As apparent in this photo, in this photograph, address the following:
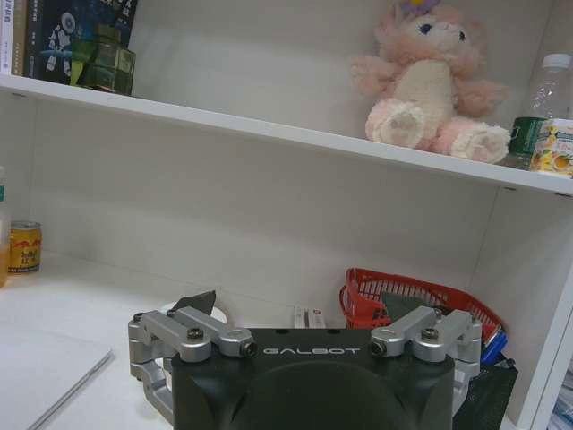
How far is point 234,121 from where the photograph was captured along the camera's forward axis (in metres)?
0.463

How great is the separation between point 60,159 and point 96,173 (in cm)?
8.6

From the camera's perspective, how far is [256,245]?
0.736 metres

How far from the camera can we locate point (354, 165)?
689mm

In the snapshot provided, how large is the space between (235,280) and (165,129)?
349mm

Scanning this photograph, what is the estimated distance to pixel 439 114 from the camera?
53.0cm

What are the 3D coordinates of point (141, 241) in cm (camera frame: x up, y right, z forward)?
(-5.2, -30.8, 76.4)

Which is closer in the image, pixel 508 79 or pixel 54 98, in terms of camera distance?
pixel 54 98

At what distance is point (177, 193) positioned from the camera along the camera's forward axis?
29.09 inches

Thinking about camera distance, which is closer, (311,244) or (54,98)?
(54,98)

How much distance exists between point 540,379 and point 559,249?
0.586 ft

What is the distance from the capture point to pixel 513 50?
2.049ft

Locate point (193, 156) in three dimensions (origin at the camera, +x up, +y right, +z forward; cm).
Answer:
(12.7, -18.1, 72.3)

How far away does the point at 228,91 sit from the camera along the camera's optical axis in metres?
0.695

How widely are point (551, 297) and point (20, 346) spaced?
0.695m

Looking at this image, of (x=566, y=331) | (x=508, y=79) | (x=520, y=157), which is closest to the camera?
(x=566, y=331)

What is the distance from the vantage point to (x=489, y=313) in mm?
594

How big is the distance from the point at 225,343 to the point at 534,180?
1.534 feet

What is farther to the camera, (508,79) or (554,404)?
(508,79)

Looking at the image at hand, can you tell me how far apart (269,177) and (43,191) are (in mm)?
508

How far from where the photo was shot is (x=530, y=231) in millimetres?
541

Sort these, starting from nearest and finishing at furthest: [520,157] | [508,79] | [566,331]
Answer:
[566,331]
[520,157]
[508,79]

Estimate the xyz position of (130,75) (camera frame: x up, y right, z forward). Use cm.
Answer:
(25.1, -26.7, 61.4)
